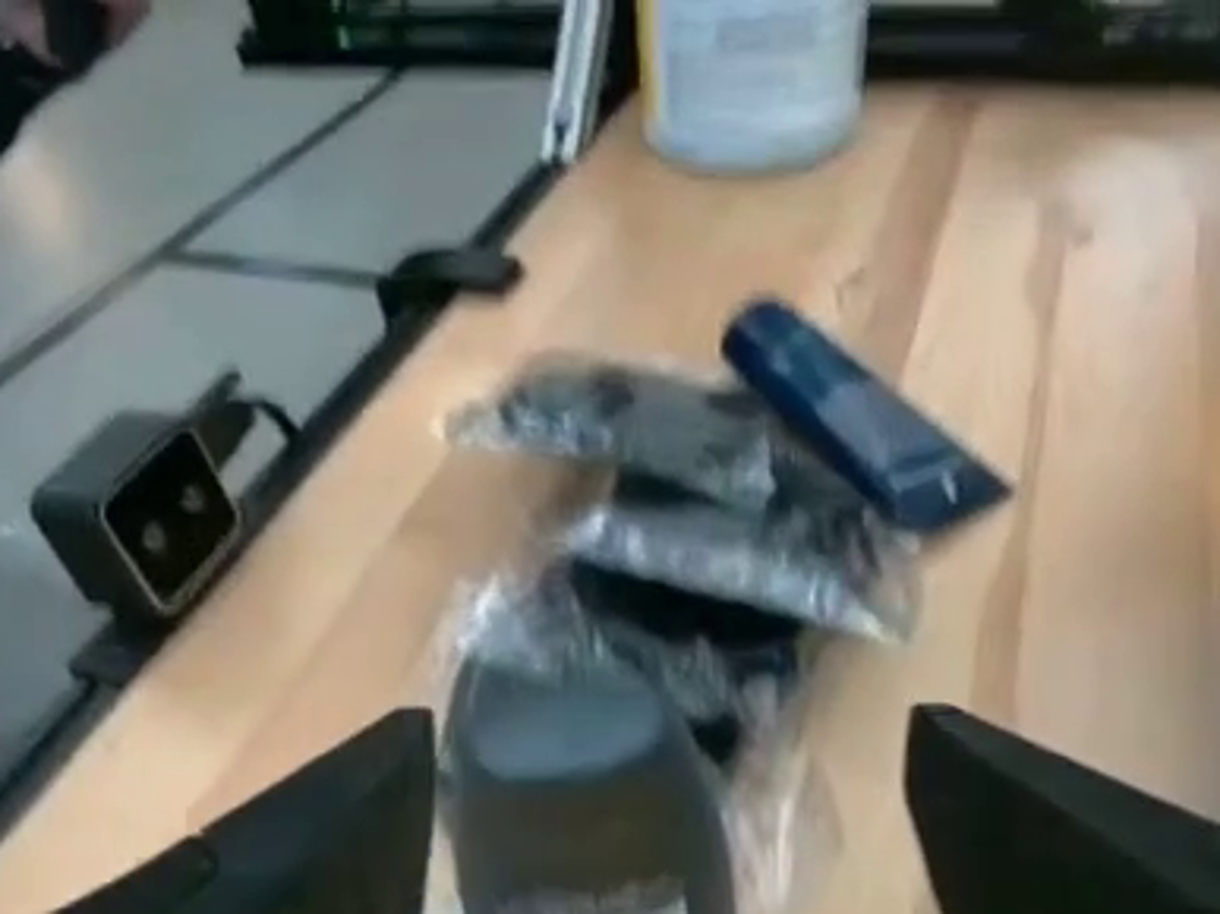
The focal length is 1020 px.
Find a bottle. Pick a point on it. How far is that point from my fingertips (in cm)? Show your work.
Where the fingertips would meet: at (667, 746), depth ≈ 10.9 cm
Bottle: at (748, 61), depth ≈ 44.5 cm
Forward = object depth − fingertip depth = 44.5 − 10.9 = 33.6 cm
Right of the fingertips ≈ 6.9 cm
Down from the fingertips ≈ -24.3 cm
Straight-line distance = √(forward² + right² + down²) = √(33.6² + 6.9² + (-24.3)²) = 42.0 cm
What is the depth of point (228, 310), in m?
2.184
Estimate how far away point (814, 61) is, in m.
0.449
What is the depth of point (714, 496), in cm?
27.3
